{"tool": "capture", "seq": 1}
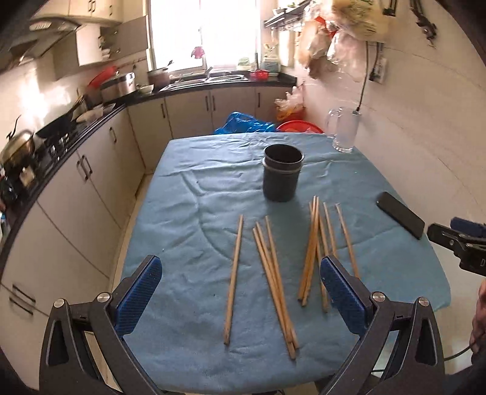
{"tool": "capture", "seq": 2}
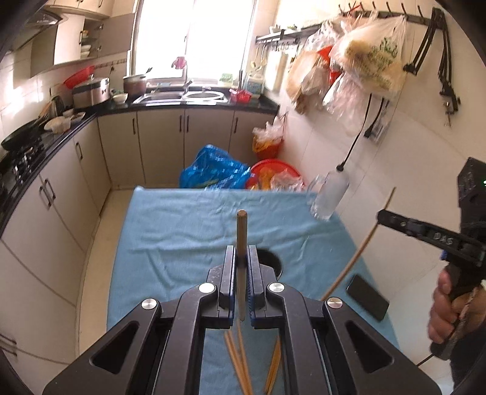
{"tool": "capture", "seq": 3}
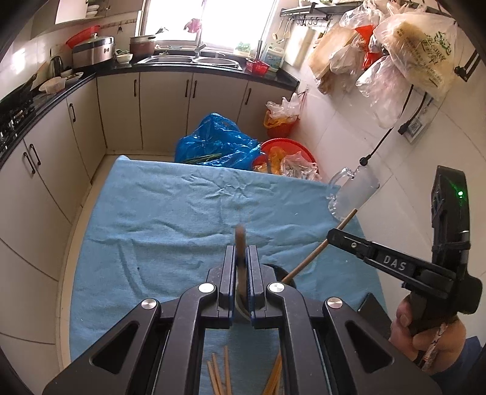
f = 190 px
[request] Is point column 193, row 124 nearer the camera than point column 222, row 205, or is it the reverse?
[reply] point column 222, row 205
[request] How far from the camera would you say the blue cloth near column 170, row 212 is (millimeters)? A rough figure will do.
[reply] about 364mm
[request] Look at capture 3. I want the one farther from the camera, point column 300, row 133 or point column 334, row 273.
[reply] point column 300, row 133
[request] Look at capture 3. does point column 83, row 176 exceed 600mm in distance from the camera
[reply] yes
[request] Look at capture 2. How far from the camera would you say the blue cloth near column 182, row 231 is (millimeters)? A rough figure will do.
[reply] about 473mm
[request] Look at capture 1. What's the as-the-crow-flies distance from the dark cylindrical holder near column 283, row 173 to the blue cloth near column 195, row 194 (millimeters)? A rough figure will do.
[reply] about 205mm
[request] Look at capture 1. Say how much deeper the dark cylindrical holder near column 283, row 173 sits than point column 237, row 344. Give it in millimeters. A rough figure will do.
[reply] about 148mm
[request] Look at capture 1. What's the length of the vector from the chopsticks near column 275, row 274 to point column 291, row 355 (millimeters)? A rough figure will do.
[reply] about 136mm
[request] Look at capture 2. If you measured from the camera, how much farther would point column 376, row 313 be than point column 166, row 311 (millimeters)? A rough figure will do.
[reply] about 283mm
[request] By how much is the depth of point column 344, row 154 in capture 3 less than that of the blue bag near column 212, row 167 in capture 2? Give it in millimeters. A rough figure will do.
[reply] 208mm
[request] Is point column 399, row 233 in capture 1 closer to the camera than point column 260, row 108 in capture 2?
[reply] yes
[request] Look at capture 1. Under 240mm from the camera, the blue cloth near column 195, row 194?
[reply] no
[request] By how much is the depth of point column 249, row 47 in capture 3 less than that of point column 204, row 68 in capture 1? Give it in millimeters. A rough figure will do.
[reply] 318mm
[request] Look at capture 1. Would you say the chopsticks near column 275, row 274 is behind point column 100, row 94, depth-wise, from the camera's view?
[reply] no
